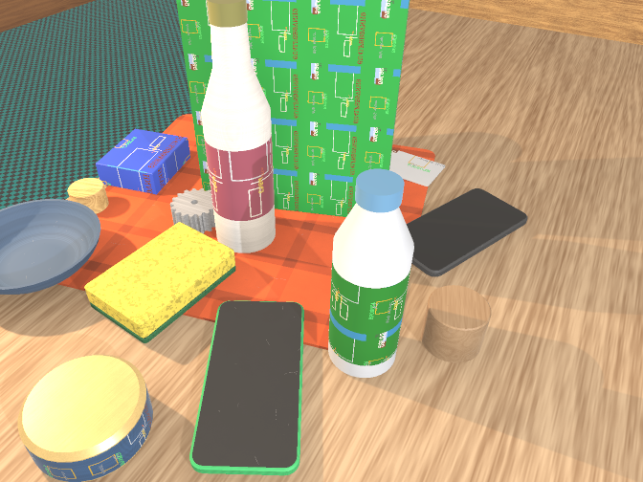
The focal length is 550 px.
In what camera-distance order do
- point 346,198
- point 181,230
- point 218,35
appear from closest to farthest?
1. point 218,35
2. point 181,230
3. point 346,198

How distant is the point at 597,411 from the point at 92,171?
1.80 meters

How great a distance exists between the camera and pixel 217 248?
19.91 inches

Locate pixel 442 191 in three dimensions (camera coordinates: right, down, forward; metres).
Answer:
(0.137, -0.056, 0.634)

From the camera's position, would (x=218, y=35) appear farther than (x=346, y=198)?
No

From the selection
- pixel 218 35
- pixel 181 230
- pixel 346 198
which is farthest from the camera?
pixel 346 198

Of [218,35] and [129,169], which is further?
[129,169]

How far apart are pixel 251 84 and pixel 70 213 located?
9.53 inches

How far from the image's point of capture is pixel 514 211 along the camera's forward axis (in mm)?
589

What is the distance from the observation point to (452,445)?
1.291 feet

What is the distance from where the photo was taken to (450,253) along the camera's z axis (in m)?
0.54

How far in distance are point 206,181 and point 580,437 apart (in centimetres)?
41.4

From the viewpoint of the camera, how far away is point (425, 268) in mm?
520

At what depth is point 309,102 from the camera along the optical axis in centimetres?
51.1

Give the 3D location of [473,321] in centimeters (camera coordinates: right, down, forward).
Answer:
(11.6, 6.2, 42.8)

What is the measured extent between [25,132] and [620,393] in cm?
220.3

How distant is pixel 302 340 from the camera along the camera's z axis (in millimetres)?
449

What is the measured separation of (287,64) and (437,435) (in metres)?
0.33

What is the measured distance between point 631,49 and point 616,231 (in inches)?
21.98

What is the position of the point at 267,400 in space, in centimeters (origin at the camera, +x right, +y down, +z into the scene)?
(-4.0, 11.7, 40.4)

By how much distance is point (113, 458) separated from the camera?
0.36 m

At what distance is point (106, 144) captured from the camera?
2.01m
